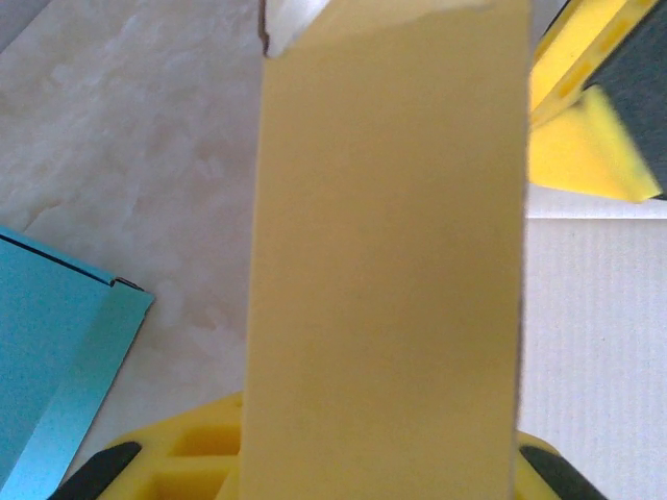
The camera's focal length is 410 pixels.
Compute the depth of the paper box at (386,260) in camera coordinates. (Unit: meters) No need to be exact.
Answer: The paper box at (386,260) sits about 0.05 m away.
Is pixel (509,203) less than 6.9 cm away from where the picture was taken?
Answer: yes
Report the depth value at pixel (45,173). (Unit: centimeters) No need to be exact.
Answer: It's about 25 cm away.
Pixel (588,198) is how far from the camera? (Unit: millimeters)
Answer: Close to 215 mm.
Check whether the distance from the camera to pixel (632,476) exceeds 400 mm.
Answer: no
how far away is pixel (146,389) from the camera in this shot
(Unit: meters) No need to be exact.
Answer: 0.21 m from the camera.
